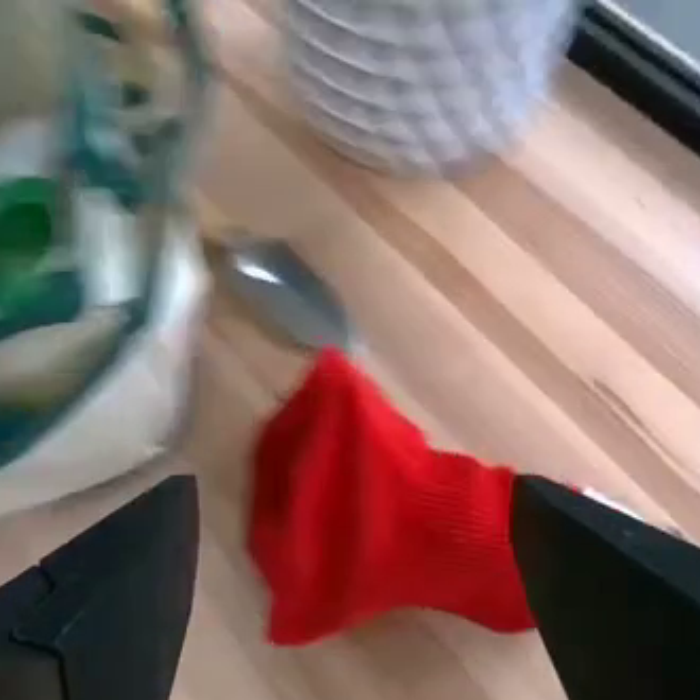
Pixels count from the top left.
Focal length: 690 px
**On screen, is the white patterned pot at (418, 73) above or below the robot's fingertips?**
above

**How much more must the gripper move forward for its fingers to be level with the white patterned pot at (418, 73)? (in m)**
0.196

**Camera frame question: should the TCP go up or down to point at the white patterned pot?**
up

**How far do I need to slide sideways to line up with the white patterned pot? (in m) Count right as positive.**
0.035

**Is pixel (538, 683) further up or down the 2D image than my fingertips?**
down

